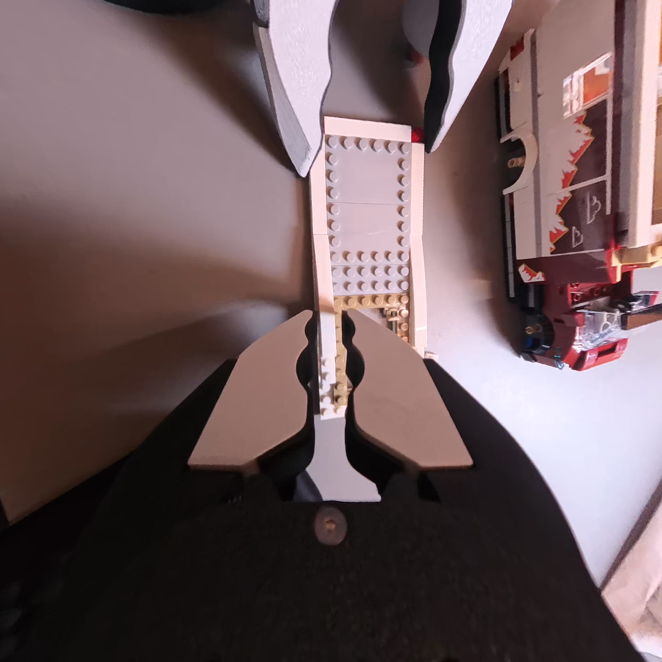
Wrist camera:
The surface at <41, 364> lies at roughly 5.1 inches from the camera.
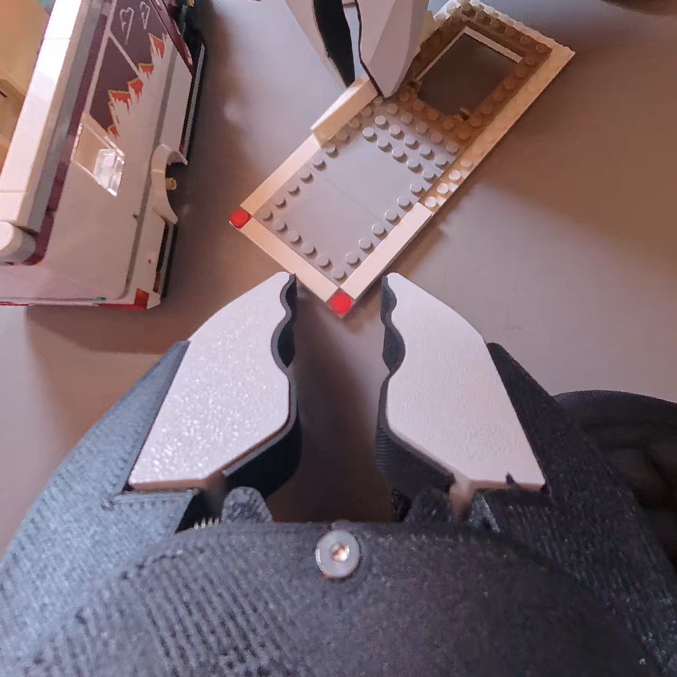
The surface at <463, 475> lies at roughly 2.6 inches from the camera.
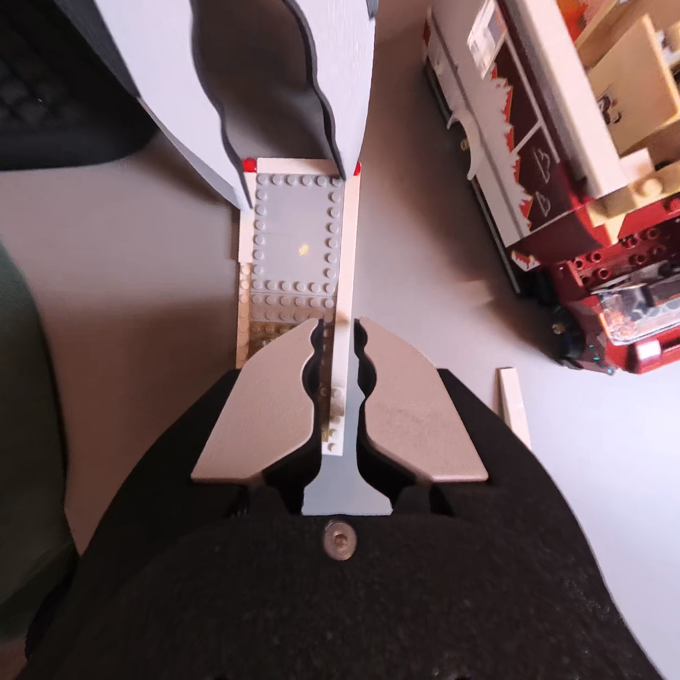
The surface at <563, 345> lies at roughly 5.8 inches from the camera.
